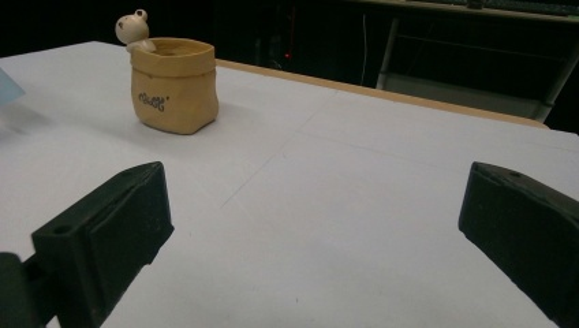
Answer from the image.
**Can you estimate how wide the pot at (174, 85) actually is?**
7.9 centimeters

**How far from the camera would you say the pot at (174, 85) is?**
26.5 centimeters

